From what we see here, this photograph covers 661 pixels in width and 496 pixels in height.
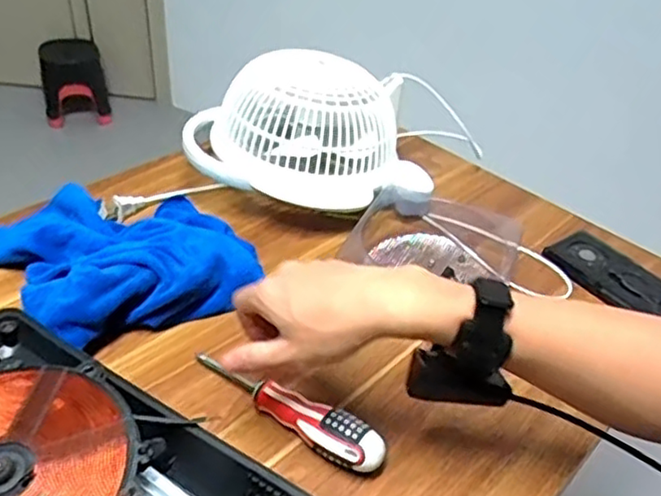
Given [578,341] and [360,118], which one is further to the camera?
[360,118]

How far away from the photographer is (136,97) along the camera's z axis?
8.671 feet

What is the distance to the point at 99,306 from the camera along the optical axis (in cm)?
55.9

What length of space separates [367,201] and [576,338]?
36.8 cm

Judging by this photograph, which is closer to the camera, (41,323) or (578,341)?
(578,341)

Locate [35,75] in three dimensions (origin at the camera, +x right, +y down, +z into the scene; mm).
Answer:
(-1166, -685, 2660)

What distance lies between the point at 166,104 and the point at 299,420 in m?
2.293

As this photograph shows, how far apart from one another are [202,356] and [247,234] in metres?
0.183

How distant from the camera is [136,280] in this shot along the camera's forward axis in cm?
58.1

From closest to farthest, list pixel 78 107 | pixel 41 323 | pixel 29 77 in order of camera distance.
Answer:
pixel 41 323
pixel 78 107
pixel 29 77

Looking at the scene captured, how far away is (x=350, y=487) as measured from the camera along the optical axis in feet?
1.599

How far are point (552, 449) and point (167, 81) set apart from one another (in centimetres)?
239.5

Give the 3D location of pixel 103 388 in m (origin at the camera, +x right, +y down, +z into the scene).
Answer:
(-0.155, 0.096, 0.457)

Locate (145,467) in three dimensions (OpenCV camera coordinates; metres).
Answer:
(-0.120, 0.143, 0.433)

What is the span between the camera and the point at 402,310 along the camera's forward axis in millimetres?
409

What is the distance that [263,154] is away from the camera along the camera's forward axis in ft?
2.375

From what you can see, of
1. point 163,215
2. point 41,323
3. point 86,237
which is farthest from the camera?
point 163,215

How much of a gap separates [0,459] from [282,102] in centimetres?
44.0

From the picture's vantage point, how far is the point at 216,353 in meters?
0.570

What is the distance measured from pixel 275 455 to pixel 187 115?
87.81 inches

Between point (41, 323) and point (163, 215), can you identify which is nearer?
point (41, 323)

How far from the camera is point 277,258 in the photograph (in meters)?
0.705

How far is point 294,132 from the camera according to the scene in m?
0.713
